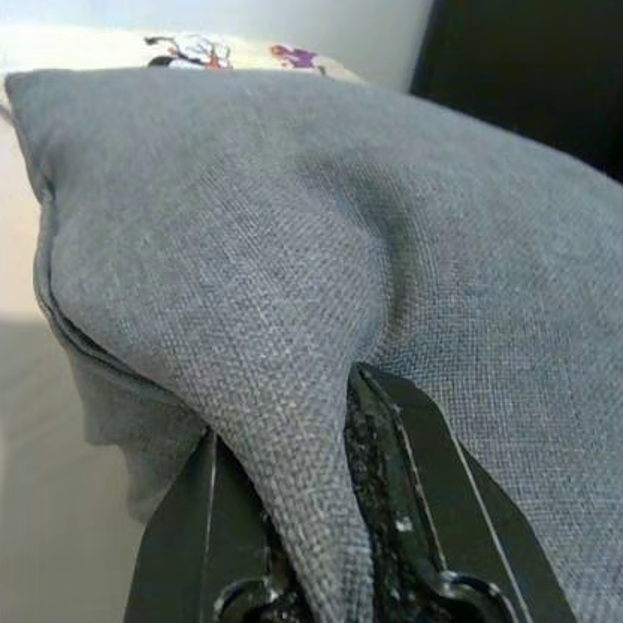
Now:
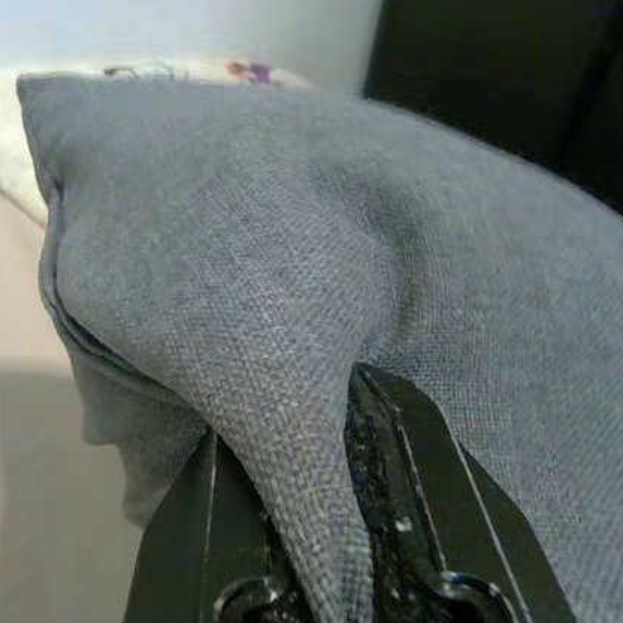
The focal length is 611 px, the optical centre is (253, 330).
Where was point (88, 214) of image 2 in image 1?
moved
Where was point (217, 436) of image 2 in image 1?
on the gripper
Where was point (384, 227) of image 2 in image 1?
moved
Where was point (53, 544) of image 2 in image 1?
[36, 459]
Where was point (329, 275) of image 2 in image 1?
moved
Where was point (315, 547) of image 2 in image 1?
moved
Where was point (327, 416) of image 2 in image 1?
moved
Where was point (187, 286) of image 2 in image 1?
moved
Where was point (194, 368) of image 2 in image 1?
moved
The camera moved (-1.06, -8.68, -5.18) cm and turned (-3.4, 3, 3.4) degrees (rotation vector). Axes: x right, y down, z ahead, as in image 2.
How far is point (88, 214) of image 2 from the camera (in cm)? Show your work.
Match in image 1: it moved, so can't triangulate
Depth ≈ 14.3 cm
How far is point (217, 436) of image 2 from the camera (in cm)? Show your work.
Match in image 1: it moves with the camera, so can't triangulate
Depth ≈ 7.6 cm
